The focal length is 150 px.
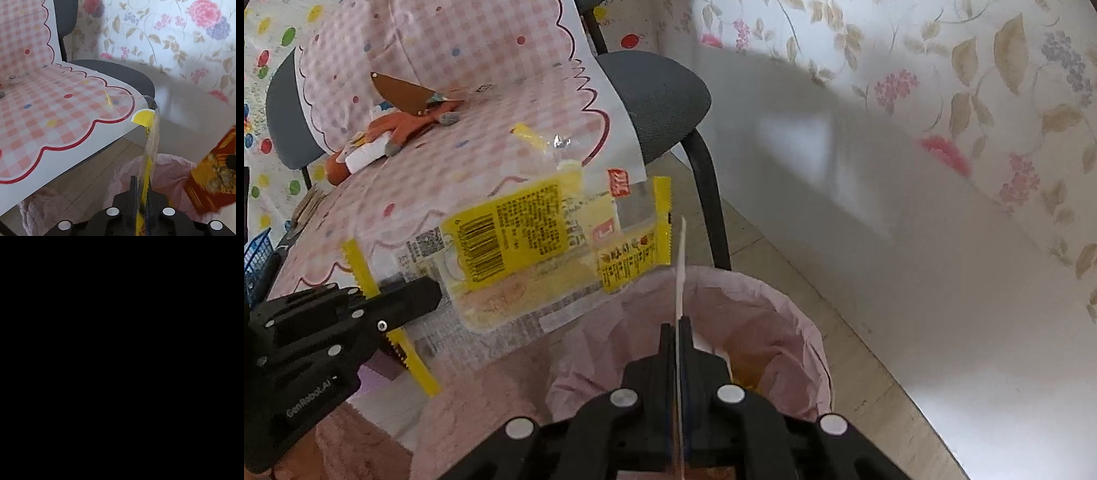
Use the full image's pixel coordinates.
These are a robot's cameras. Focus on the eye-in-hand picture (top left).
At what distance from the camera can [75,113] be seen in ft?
0.696

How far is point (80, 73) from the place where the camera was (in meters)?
0.341

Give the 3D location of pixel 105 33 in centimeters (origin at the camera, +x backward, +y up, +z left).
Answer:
(-62.2, 38.0, 6.4)

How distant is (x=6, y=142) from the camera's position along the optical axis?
0.157 m

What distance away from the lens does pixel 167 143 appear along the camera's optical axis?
0.683m

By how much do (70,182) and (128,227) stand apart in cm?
63.2

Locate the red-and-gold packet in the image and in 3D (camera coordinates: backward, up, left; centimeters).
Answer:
(222, 172), at (-16.8, -7.2, -14.4)

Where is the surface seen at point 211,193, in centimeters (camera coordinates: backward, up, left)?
(-19.0, -11.6, -14.7)

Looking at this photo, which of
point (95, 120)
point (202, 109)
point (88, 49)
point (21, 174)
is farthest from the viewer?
point (88, 49)

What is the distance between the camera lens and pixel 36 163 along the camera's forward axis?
0.151 m

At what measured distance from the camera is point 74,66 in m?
0.400

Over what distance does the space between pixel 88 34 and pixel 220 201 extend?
2.646ft

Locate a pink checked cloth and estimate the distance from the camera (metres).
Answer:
[18, 112], 0.213 metres

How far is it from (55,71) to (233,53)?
528mm

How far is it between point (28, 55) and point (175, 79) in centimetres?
50.7

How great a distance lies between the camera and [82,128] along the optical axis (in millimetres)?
193

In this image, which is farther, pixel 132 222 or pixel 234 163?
pixel 234 163

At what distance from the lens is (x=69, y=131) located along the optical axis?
186 mm

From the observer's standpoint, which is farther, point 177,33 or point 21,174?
point 177,33
